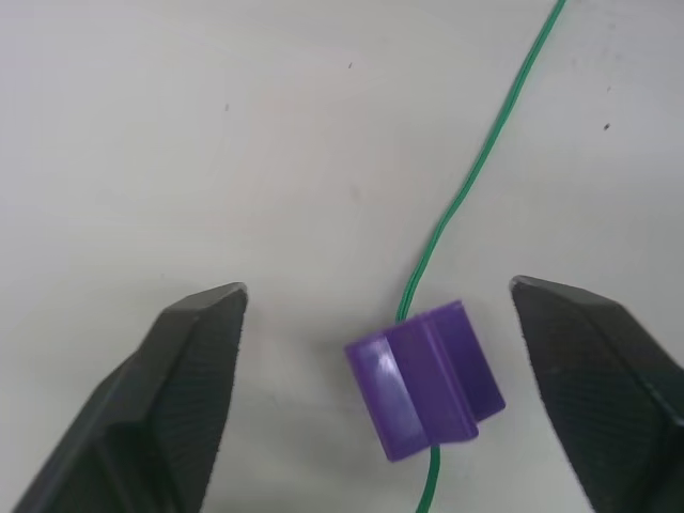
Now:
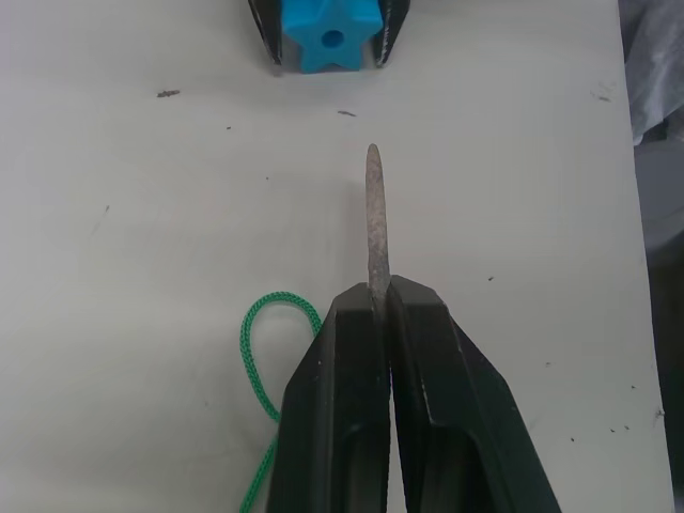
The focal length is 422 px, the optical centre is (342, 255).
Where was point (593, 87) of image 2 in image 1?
out of view
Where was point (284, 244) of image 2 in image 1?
out of view
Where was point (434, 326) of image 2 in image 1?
on the gripper
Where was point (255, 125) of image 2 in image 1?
out of view
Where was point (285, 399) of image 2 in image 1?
on the gripper
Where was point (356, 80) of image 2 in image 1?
out of view
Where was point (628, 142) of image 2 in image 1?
out of view
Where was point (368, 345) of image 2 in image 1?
on the gripper
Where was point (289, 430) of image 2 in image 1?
on the gripper
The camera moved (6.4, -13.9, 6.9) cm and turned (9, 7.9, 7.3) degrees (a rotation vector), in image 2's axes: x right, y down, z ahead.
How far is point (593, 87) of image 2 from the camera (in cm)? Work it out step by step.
Match in image 1: out of view, so can't triangulate
Depth ~ 15.7 cm
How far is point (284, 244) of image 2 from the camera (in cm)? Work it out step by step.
Match in image 1: out of view, so can't triangulate
Depth ~ 12.4 cm
